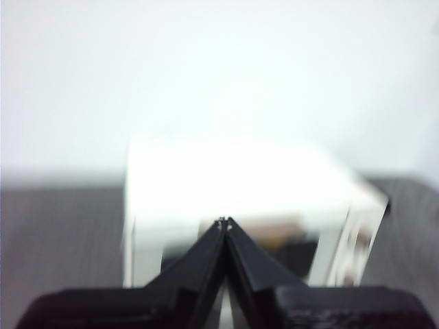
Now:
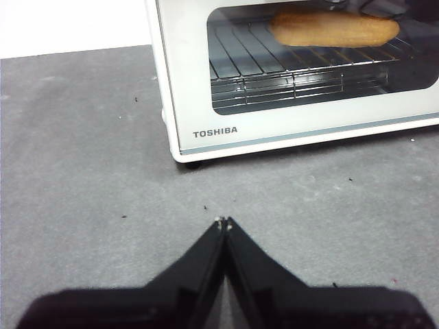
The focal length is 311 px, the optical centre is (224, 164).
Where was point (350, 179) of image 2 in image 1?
out of view
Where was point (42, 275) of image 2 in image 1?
out of view
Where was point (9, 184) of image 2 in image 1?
out of view
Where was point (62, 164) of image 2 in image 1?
hidden
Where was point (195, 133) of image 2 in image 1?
hidden
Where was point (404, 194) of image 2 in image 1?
out of view
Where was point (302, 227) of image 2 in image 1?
out of view
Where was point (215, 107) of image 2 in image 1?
hidden
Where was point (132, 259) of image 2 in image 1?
out of view
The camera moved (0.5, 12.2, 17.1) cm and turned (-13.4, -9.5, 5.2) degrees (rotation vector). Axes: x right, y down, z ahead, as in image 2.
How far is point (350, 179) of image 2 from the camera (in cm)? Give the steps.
Same point in image 1: out of view, so can't triangulate
Depth ≈ 30.2 cm
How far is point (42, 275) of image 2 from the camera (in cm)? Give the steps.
Same point in image 1: out of view, so can't triangulate
Depth ≈ 23.1 cm
